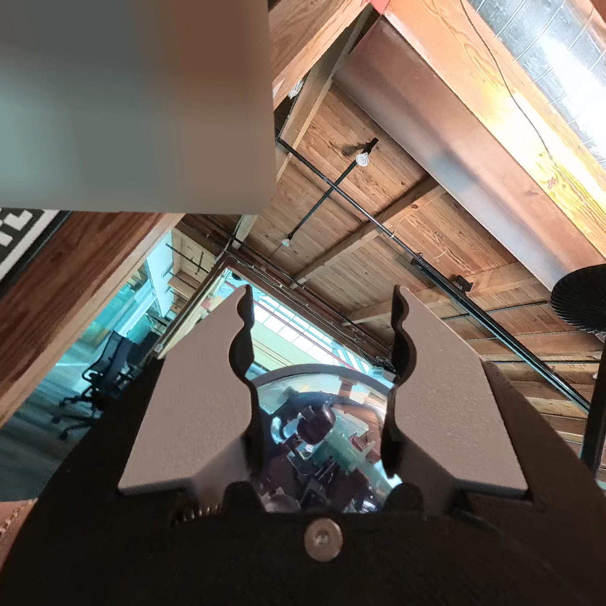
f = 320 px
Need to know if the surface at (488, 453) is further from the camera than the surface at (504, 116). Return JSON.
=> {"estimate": false}
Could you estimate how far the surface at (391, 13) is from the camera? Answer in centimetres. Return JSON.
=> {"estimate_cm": 159}
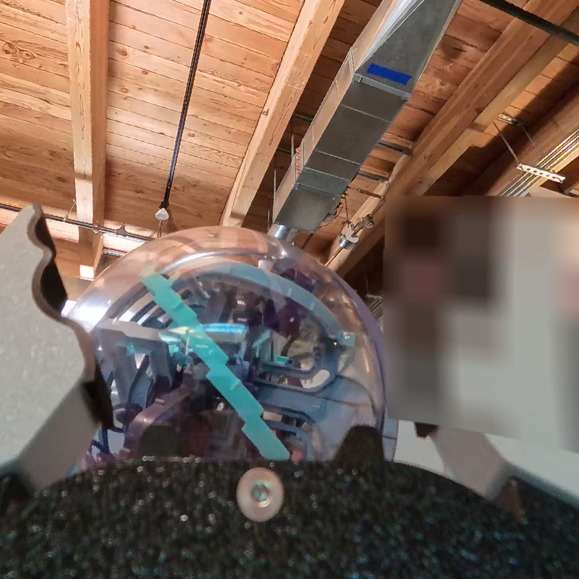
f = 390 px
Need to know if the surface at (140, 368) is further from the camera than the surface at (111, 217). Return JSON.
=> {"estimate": false}
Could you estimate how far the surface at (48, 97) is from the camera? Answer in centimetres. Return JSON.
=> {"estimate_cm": 258}
